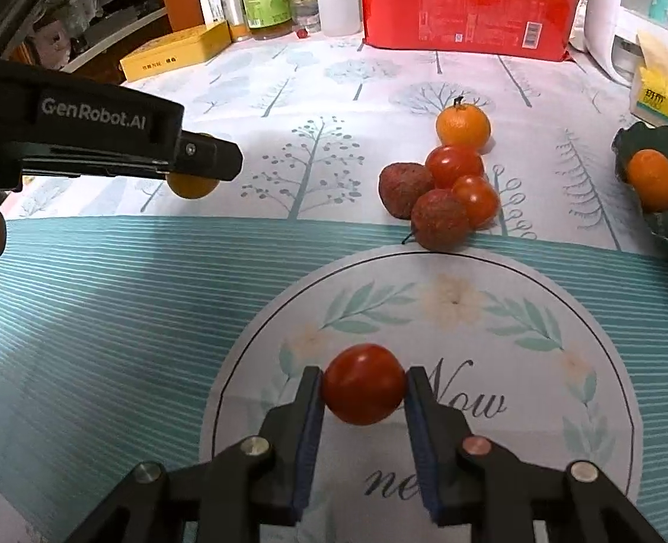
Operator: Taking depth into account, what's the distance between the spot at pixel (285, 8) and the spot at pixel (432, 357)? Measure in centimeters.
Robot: Approximately 57.5 centimeters
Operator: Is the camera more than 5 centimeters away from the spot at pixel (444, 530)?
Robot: Yes
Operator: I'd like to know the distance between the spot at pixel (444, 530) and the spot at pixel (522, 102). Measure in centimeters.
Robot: Approximately 35.1 centimeters
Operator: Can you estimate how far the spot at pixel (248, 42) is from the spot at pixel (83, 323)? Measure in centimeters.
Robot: Approximately 52.4 centimeters
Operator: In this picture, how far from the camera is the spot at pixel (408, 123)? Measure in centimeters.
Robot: Approximately 27.4 centimeters
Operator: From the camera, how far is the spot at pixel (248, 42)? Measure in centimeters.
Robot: Approximately 51.0 centimeters
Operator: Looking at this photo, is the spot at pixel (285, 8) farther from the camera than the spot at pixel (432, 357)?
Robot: Yes
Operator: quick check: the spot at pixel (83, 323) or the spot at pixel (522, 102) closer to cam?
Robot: The spot at pixel (83, 323)
